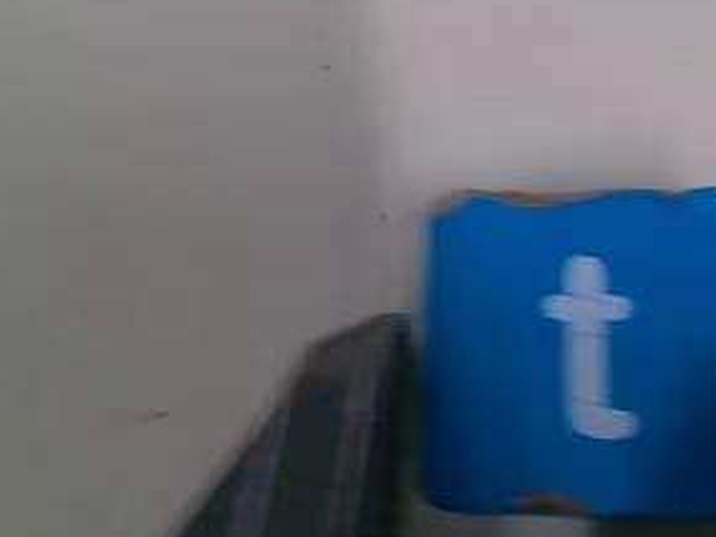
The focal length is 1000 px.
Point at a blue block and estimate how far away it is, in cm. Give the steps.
Pixel: (593, 331)
Edge pixels: (596, 197), (596, 515)
Apparent span = 515 − 197 = 318 px
Actual span ≈ 3.0 cm
Distance from the camera = focal length × actual span ÷ apparent span = 1000 × 3.0 ÷ 318 = 9.4 cm
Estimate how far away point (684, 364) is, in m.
0.093
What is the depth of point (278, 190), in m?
0.115
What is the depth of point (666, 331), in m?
0.094
